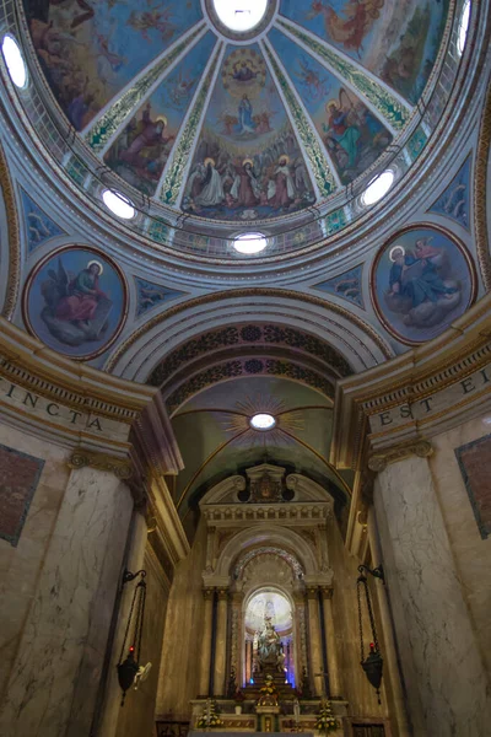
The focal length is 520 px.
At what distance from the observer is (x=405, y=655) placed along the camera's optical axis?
7.38m

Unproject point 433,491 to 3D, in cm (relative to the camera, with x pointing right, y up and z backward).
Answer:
(303, -198, -829)

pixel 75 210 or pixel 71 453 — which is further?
pixel 75 210

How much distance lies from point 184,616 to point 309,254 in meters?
10.8

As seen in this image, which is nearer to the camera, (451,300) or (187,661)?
(451,300)

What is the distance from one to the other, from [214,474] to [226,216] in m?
8.18

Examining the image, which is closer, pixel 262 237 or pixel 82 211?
pixel 82 211

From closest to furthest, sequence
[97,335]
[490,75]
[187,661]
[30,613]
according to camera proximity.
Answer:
[30,613] < [490,75] < [97,335] < [187,661]

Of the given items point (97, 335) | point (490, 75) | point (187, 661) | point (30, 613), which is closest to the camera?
point (30, 613)

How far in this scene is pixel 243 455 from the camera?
16.9 metres

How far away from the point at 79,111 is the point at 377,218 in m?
8.16

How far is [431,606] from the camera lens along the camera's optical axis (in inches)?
289

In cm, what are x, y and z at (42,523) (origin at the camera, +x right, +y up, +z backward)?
(-332, -254, -842)

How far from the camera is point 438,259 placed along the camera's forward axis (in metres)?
10.6

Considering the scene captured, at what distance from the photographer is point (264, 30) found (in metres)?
15.2

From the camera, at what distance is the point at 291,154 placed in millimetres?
15398

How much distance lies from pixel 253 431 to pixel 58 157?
30.2 feet

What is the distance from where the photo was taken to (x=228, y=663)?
1426cm

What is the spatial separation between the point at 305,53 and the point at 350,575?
50.2 feet

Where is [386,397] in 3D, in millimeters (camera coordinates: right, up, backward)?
(2676, -549, -9812)

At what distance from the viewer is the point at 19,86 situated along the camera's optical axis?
36.2 ft

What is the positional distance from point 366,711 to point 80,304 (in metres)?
12.1

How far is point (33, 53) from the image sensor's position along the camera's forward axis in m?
11.8
